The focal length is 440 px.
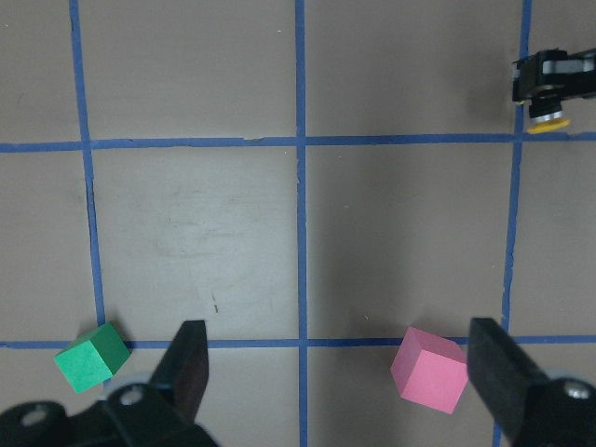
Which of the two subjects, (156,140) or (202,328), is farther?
(156,140)

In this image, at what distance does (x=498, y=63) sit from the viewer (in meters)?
0.462

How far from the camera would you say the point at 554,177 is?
483mm

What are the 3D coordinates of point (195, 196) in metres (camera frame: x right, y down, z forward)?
(-0.123, -0.028, 0.486)

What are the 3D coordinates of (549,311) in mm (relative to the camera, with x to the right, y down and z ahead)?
(286, 105, 509)

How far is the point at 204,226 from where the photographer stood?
49.2 centimetres

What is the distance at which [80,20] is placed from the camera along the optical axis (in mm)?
455

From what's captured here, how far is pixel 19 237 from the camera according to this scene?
0.494m

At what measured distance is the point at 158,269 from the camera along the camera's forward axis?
500 millimetres

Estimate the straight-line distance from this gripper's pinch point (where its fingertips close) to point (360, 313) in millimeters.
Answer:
360

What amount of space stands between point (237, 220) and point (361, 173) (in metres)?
0.148

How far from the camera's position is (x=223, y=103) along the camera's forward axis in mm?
469

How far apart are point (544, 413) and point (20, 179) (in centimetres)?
54.4

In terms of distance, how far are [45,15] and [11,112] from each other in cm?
10.9

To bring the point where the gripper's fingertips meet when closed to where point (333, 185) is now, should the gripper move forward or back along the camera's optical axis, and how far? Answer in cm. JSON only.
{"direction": "forward", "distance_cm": 32.5}

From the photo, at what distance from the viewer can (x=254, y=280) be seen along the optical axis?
1.649 feet

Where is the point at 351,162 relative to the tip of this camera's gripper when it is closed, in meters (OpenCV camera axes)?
(0.039, -0.104, 0.321)

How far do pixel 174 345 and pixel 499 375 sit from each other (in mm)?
91

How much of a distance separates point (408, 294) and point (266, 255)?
0.557ft

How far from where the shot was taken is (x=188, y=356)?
12.3 cm

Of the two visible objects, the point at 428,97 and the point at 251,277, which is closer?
the point at 428,97

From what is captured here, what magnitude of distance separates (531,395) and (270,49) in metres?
0.429

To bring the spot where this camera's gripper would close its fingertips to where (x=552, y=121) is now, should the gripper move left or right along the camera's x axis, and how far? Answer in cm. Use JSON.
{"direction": "right", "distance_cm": 20.8}

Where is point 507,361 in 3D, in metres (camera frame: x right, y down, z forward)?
(0.053, 0.037, 0.115)

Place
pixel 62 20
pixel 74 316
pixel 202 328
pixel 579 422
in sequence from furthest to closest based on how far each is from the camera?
1. pixel 74 316
2. pixel 62 20
3. pixel 202 328
4. pixel 579 422

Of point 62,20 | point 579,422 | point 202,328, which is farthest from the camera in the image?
point 62,20

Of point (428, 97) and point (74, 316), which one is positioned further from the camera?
point (74, 316)
